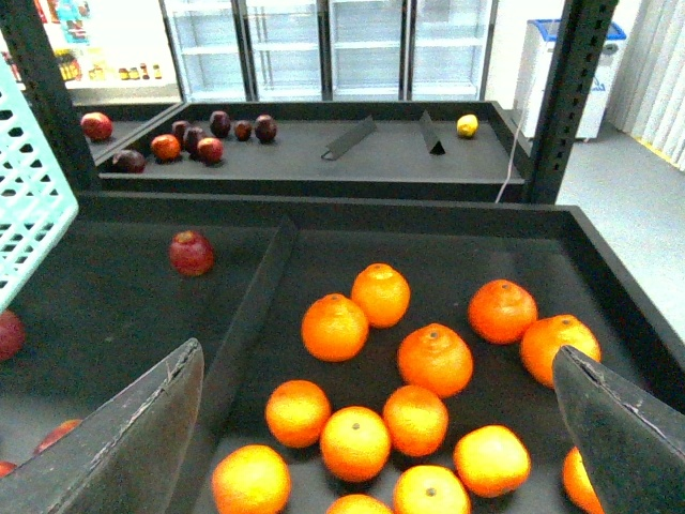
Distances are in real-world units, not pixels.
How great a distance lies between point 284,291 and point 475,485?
0.45 meters

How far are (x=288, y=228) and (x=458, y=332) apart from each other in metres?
0.42

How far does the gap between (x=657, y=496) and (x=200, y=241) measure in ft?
2.69

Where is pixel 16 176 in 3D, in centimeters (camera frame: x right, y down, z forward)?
(-27.9, -7.4, 36.0)

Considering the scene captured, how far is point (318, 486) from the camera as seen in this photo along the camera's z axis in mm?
476

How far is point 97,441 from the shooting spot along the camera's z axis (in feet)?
0.22

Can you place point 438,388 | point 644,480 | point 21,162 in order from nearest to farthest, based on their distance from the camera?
point 644,480
point 21,162
point 438,388

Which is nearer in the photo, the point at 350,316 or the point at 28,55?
the point at 350,316

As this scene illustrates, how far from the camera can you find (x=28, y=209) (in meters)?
0.37

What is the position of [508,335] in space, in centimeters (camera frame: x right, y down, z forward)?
(23.9, 10.6, 61.2)

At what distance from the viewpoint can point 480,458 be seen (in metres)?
0.44

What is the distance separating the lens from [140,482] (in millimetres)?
74

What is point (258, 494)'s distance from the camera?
0.42m

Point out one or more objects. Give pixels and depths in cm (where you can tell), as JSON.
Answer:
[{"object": "tangerines", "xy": [434, 359], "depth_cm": 54.0}, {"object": "lemon", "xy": [468, 125]}]

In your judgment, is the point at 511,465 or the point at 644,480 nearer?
the point at 644,480

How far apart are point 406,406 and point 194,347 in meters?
0.43

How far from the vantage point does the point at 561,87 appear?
2.572 feet

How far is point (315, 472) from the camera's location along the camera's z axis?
48.9 cm
